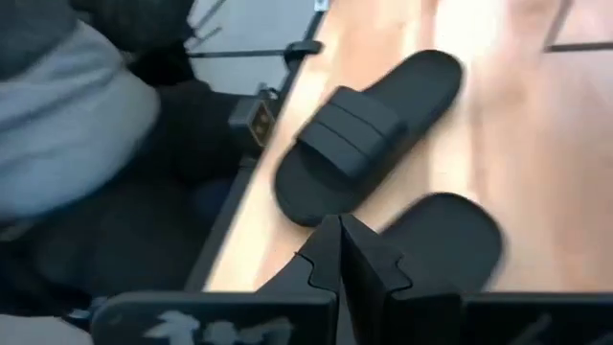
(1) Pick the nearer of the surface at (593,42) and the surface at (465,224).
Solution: The surface at (465,224)
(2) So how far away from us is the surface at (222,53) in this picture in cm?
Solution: 218.1 centimetres
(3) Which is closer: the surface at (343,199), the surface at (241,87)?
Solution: The surface at (343,199)
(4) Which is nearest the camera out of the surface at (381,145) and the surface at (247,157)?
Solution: The surface at (381,145)
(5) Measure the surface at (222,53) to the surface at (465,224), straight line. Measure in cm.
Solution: 226.6 centimetres
